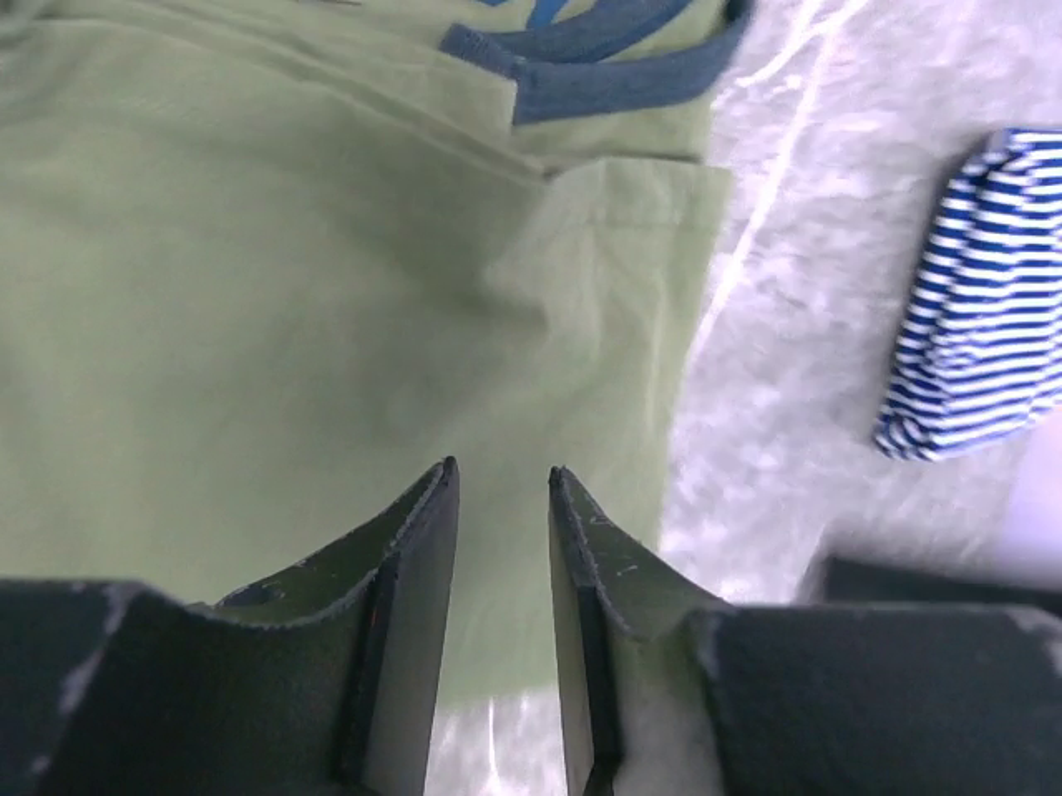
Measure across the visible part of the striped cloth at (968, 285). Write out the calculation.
True span: about 16.8 cm
Endpoints: (968, 161), (968, 450)
Span in the image = 450 - 161 = 289 px
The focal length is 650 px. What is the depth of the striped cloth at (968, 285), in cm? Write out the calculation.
Distance from the camera = focal length * true span / span in the image = 650 * 16.8 / 289 = 37.8 cm
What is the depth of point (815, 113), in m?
0.280
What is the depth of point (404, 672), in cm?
9.0
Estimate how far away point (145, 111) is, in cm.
15.7
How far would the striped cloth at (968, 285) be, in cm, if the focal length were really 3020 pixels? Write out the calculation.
Distance from the camera = focal length * true span / span in the image = 3020 * 16.8 / 289 = 175.6 cm
